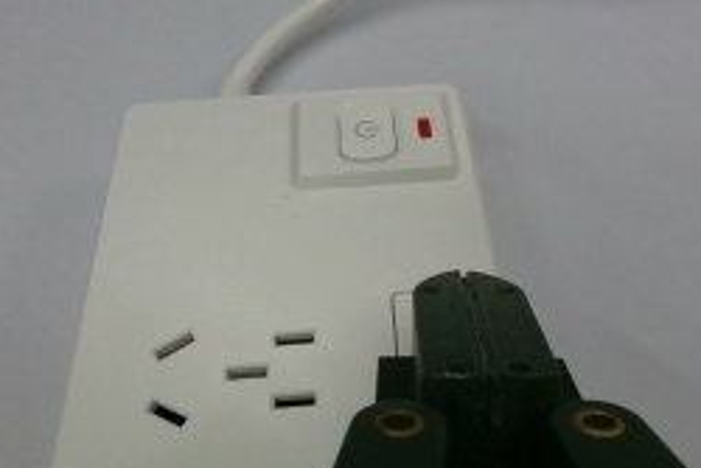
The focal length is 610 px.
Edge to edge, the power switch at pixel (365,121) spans 1.2 cm.
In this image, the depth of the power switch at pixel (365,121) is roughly 14.4 cm.
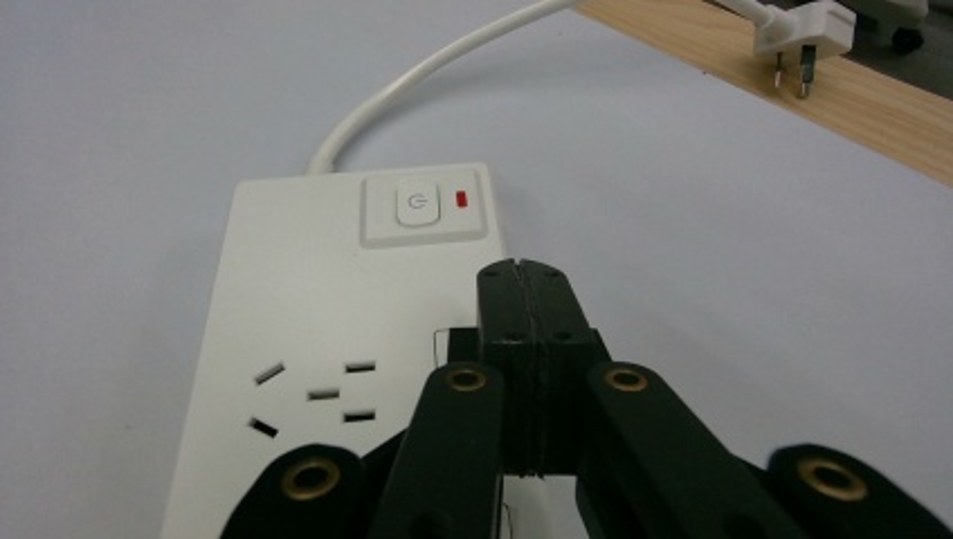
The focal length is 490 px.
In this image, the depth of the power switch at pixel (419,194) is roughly 15.3 cm.
